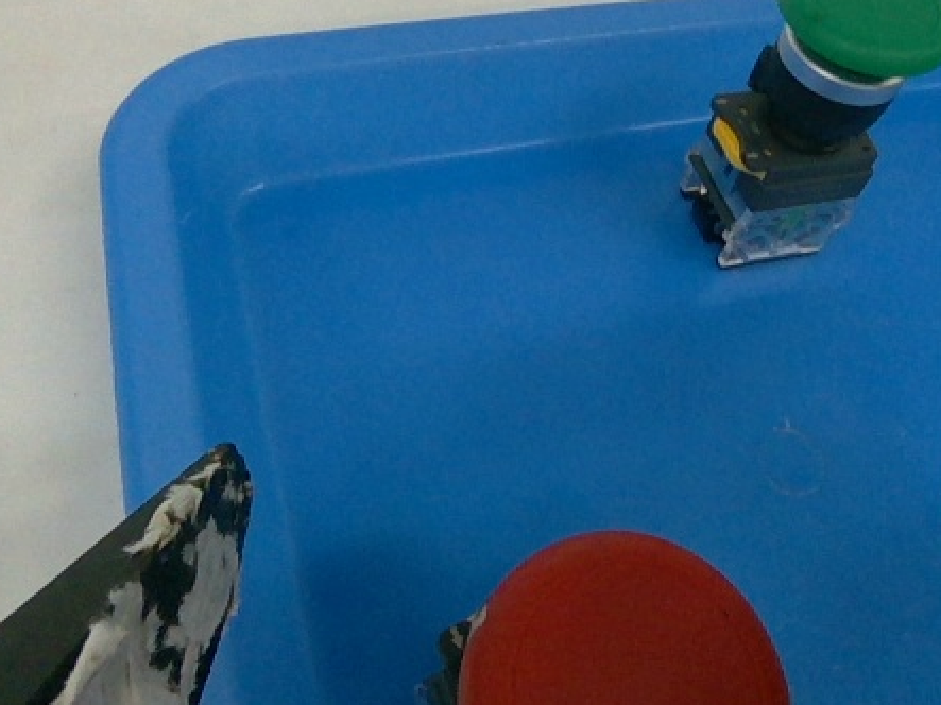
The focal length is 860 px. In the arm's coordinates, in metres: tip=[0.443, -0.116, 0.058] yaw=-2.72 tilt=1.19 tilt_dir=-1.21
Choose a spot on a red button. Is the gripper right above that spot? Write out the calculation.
Red button: at (612, 655)
Spot straight below the gripper: (589, 501)
Error right in the image ≈ 0.002 m
Error up in the image ≈ -0.018 m
Image right, in the arm's axes = (cos(yaw), sin(yaw)) = (cos(-2.72), sin(-2.72)) = (-0.912, -0.409)
Image up, in the arm's axes = (-sin(yaw), cos(yaw)) = (0.409, -0.912)
Move = error right × image right + error up × image up = 0.002 × (-0.912, -0.409) + (-0.018) × (0.409, -0.912) = (-0.009, 0.016) m
Target = tip + move = (0.443, -0.116) + (-0.009, 0.016) = (0.434, -0.100) m
Distance to move = √((-0.009)² + 0.016²) = 0.018 m
Lined up (within 0.02 m)? 0.018 < 0.02, so yes
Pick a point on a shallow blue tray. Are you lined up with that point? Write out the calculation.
Shallow blue tray: at (415, 272)
Spot straight below the gripper: (589, 501)
Error right in the image ≈ -0.026 m
Error up in the image ≈ 0.087 m
Image right, in the arm's axes = (cos(yaw), sin(yaw)) = (cos(-2.72), sin(-2.72)) = (-0.912, -0.409)
Image up, in the arm's axes = (-sin(yaw), cos(yaw)) = (0.409, -0.912)
Move = error right × image right + error up × image up = -0.026 × (-0.912, -0.409) + 0.087 × (0.409, -0.912) = (0.059, -0.069) m
Target = tip + move = (0.443, -0.116) + (0.059, -0.069) = (0.502, -0.185) m
Distance to move = √(0.059² + (-0.069)²) = 0.091 m
Lined up (within 0.02 m)? 0.091 ≥ 0.02, so no
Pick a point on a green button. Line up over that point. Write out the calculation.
Green button: at (863, 13)
Spot straight below the gripper: (589, 501)
Error right in the image ≈ 0.063 m
Error up in the image ≈ 0.106 m
Image right, in the arm's axes = (cos(yaw), sin(yaw)) = (cos(-2.72), sin(-2.72)) = (-0.912, -0.409)
Image up, in the arm's axes = (-sin(yaw), cos(yaw)) = (0.409, -0.912)
Move = error right × image right + error up × image up = 0.063 × (-0.912, -0.409) + 0.106 × (0.409, -0.912) = (-0.014, -0.122) m
Target = tip + move = (0.443, -0.116) + (-0.014, -0.122) = (0.429, -0.238) m
Distance to move = √((-0.014)² + (-0.122)²) = 0.123 m
Lined up to begin with (within 0.02 m)? 0.123 ≥ 0.02, so no
